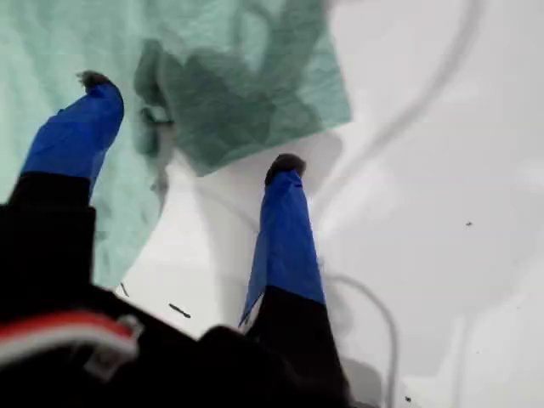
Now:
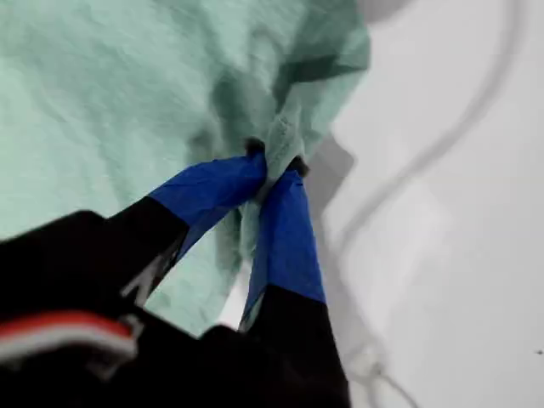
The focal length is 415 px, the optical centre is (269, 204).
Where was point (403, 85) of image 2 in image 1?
out of view
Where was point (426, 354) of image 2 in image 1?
[366, 248]
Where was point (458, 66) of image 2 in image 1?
out of view
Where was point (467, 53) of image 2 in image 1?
out of view
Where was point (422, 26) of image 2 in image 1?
out of view
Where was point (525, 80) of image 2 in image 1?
out of view
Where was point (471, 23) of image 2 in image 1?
out of view
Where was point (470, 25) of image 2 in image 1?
out of view
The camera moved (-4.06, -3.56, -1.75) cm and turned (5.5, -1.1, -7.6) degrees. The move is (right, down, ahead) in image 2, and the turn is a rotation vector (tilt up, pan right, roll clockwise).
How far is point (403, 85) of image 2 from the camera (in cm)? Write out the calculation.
Same point in image 1: out of view, so can't triangulate
Estimated depth ≈ 21.8 cm
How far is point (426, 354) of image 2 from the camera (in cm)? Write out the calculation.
Same point in image 1: (366, 248)
Lens distortion: small
Without the rotation = (366, 248) rotated by (-5.5, 1.1, 7.6) degrees = (367, 302)
Parallax in x = 367 - 426 = -59 px
Pixels from centre = 367 - 269 = 98 px
Depth = (focal length · move right - pixels from centre · move ahead) / parallax = (415 · (-4.06) - 98 · (-1.75)) / (-59) = (-1684.9 - (-171.5)) / (-59) = -1513.4 / (-59) = 25.7 cm
